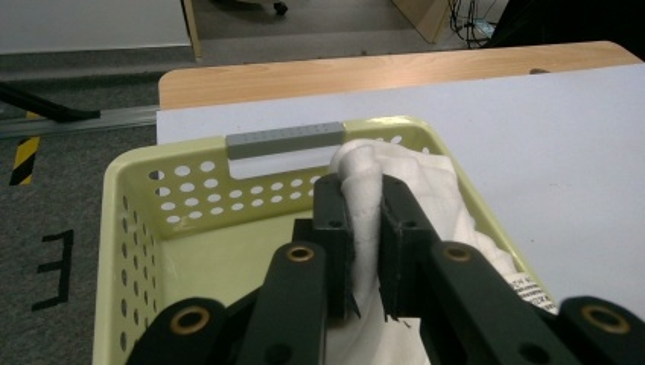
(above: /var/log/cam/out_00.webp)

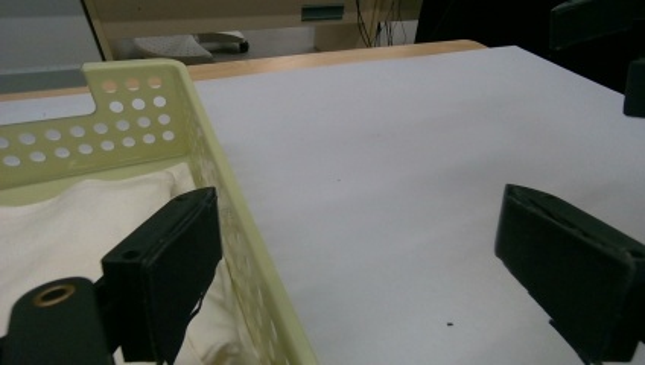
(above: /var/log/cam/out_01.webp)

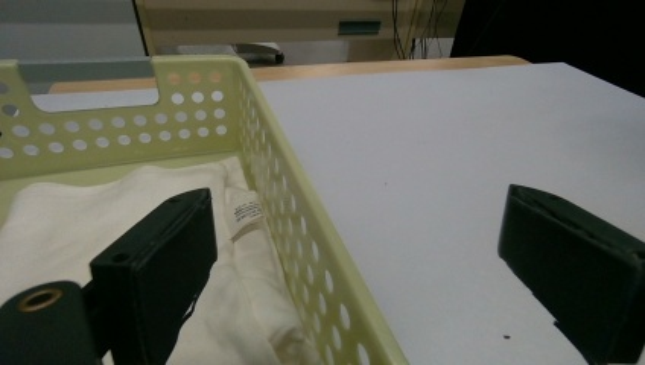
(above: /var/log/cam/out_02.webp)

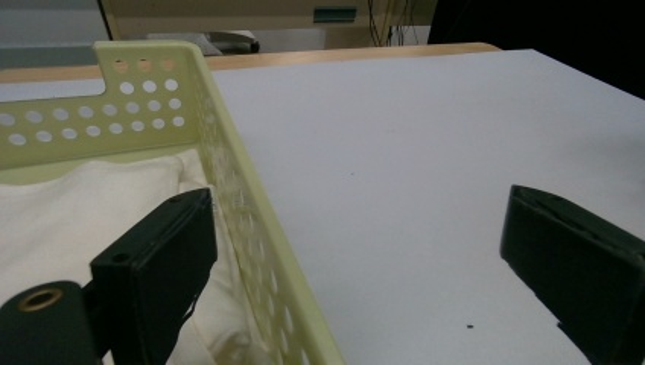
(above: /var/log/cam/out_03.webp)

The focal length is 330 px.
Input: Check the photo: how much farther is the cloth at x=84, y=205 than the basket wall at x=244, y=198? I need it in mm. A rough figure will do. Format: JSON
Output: {"result_mm": 43}
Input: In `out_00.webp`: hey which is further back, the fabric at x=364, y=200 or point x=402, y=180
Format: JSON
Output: {"result": "point x=402, y=180"}
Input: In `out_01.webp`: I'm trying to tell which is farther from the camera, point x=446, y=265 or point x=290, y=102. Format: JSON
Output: {"result": "point x=290, y=102"}
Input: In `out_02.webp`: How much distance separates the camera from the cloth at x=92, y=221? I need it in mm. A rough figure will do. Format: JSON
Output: {"result_mm": 196}
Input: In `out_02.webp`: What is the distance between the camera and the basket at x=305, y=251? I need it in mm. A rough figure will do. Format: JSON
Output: {"result_mm": 150}
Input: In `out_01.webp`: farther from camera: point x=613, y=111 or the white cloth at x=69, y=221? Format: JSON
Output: {"result": "point x=613, y=111"}
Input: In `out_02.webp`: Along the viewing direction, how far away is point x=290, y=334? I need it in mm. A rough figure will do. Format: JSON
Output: {"result_mm": 126}
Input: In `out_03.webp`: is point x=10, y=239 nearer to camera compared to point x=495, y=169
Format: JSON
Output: {"result": true}
